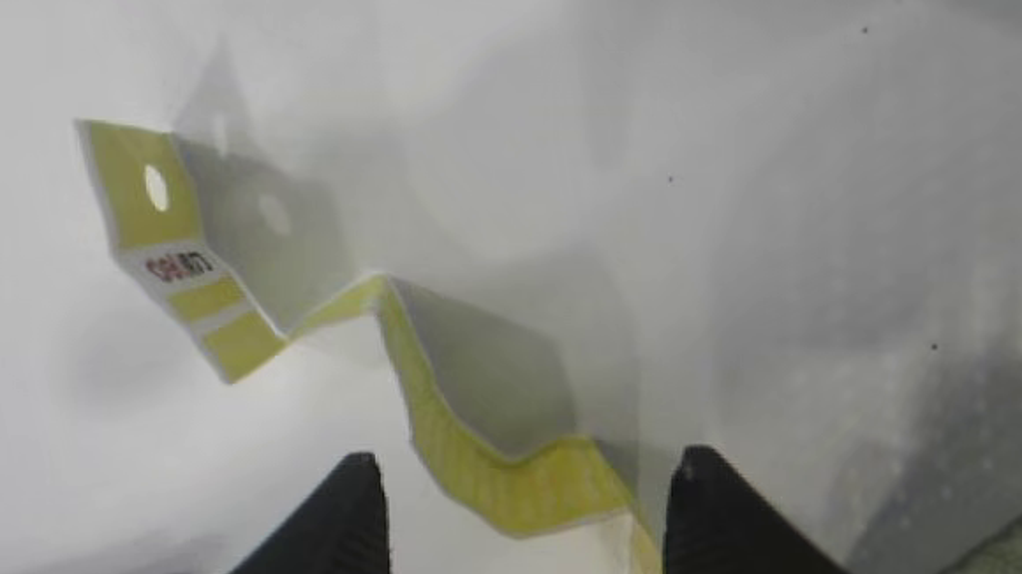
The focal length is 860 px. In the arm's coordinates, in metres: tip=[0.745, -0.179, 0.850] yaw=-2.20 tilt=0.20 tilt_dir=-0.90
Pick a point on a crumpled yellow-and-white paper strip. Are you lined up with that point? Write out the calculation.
Crumpled yellow-and-white paper strip: at (515, 493)
Going straight down, the gripper lands at: (504, 361)
Gap right in the image ≈ 0.002 m
Gap up in the image ≈ -0.017 m
Image right, in the arm's axes = (cos(yaw), sin(yaw)) = (cos(-2.20), sin(-2.20)) = (-0.589, -0.808)
Image up, in the arm's axes = (-sin(yaw), cos(yaw)) = (0.808, -0.589)
Move = gap right · image right + gap up · image up = 0.002 · (-0.589, -0.808) + (-0.017) · (0.808, -0.589) = (-0.015, 0.008) m
Goal = tip + move = (0.745, -0.179) + (-0.015, 0.008) = (0.730, -0.171) m
Distance to move = √((-0.015)² + 0.008²) = 0.017 m
Lined up (within 0.02 m)? 0.017 < 0.02, so yes
